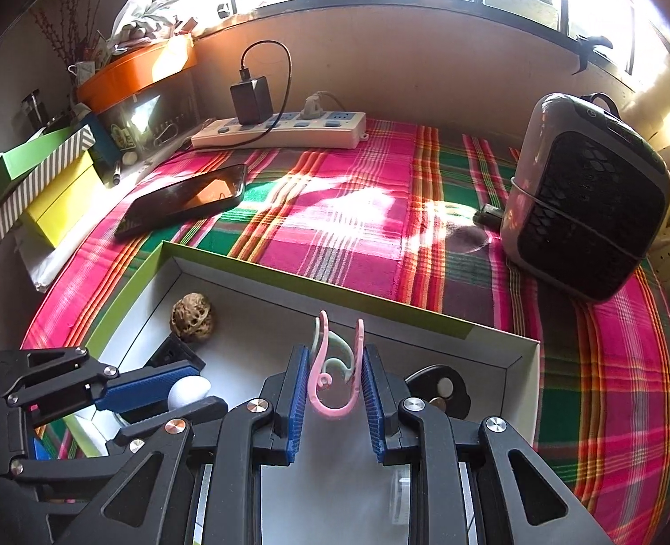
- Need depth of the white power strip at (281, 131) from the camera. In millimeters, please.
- Close to 304 millimeters.
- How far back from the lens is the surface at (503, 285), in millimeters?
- Depth: 166 millimeters.
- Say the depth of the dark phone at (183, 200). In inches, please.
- 9.6 inches from the camera.
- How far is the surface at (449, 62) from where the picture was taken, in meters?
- Roughly 0.285 meters.
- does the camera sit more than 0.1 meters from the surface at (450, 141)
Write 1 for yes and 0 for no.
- 1
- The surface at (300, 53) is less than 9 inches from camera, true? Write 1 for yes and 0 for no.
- 0
